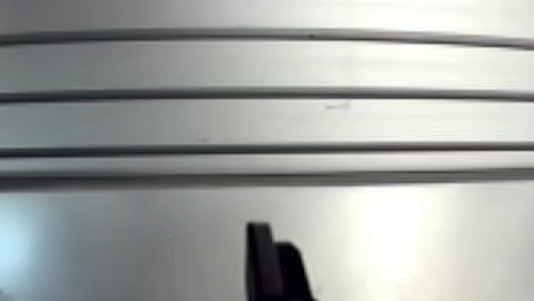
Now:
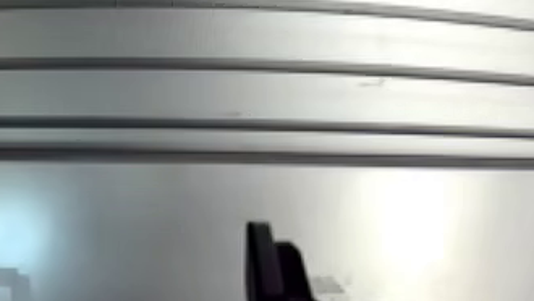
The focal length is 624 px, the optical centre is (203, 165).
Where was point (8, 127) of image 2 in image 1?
out of view
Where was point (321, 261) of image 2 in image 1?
hidden
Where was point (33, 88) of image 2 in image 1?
[9, 121]
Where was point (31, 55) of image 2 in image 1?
[5, 91]
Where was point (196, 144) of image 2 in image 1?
[169, 170]
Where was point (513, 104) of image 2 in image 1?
[481, 119]
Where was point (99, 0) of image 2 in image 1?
[68, 35]
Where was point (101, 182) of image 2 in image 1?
[79, 208]
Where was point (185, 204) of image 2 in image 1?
[161, 226]
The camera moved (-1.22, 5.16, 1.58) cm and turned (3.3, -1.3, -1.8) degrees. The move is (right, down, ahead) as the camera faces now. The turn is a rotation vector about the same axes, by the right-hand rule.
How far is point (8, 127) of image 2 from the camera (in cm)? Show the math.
Same point in image 1: out of view, so can't triangulate
Estimated depth ≈ 51.1 cm
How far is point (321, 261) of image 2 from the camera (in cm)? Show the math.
Same point in image 1: hidden, so can't triangulate
Estimated depth ≈ 54.8 cm
